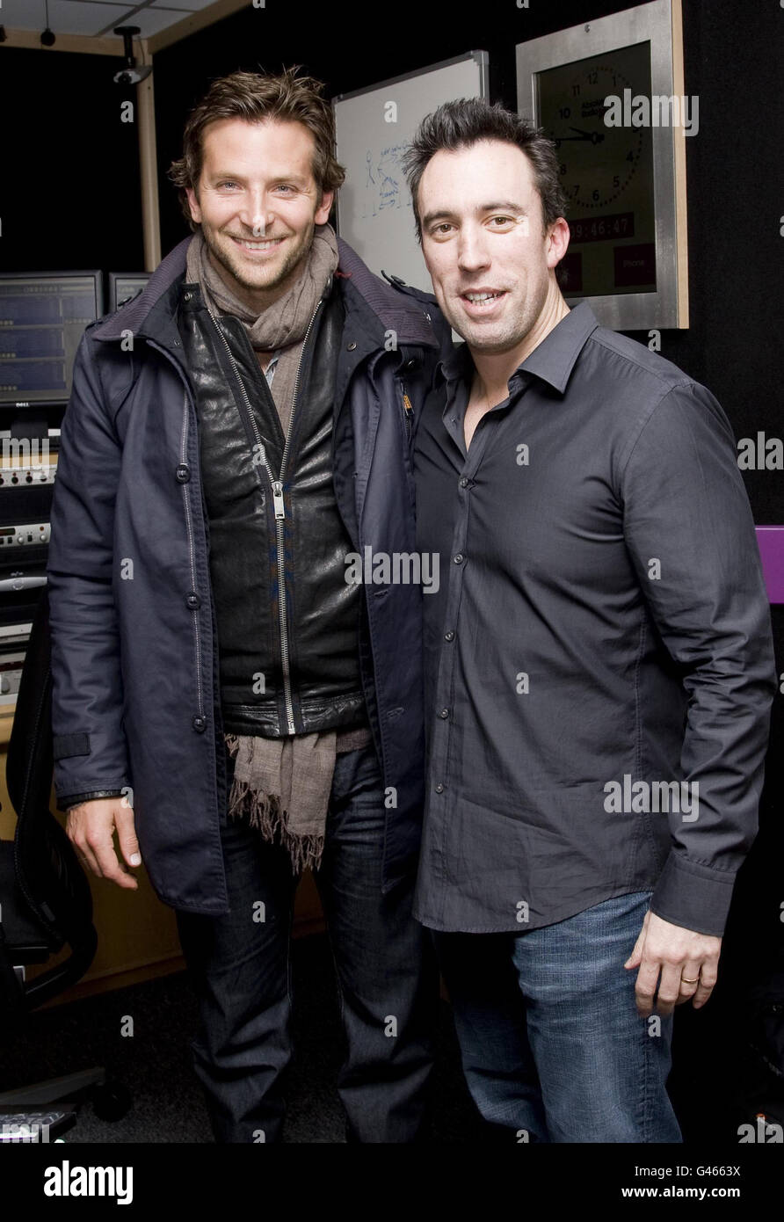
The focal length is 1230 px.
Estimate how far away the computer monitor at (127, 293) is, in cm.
314.8
